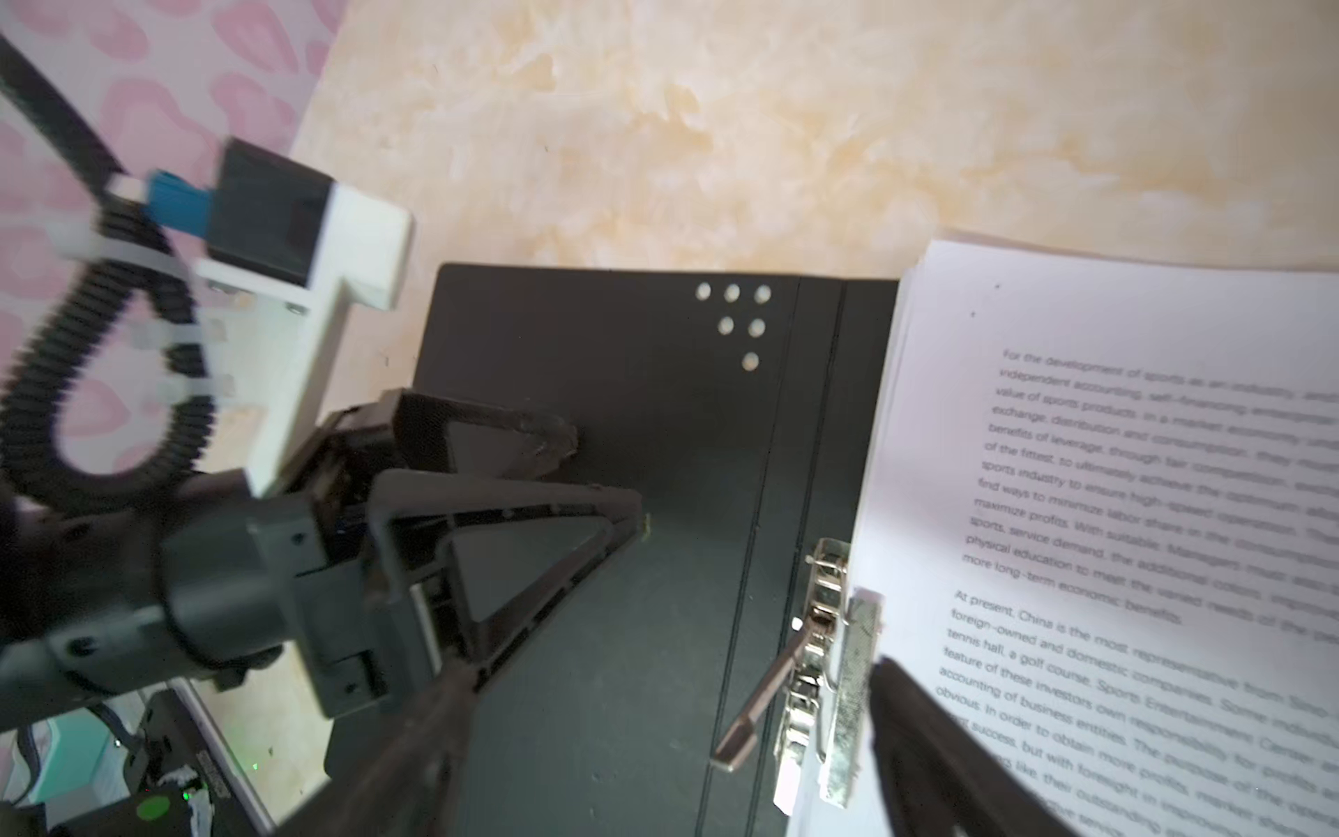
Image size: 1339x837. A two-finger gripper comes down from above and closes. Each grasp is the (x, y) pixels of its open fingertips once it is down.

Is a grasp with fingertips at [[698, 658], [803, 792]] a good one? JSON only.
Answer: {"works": true}

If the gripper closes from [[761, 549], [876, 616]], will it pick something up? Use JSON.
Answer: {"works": false, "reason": "misses"}

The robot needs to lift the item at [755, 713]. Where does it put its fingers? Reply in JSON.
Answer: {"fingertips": [[742, 654], [805, 709]]}

